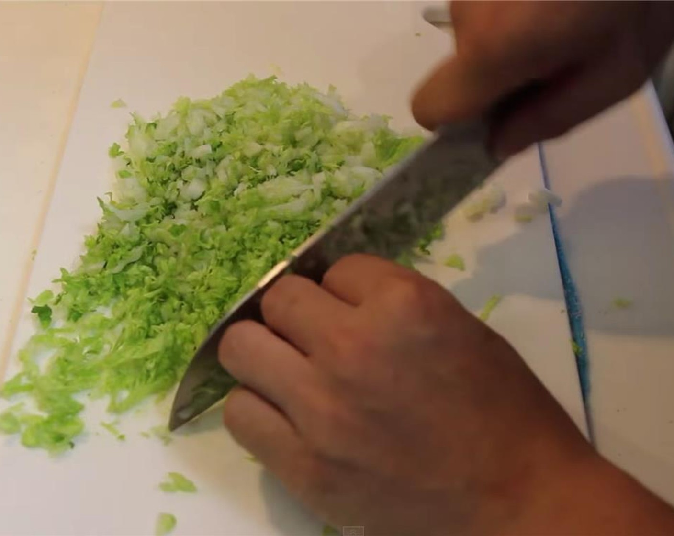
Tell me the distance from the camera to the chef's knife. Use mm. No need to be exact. about 528 mm
